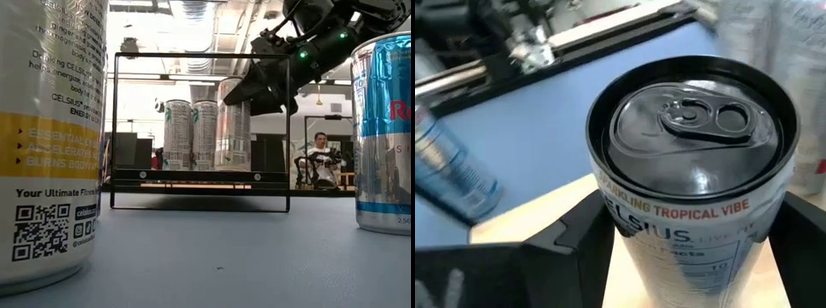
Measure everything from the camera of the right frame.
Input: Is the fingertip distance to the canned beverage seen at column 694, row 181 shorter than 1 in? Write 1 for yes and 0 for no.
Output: 0
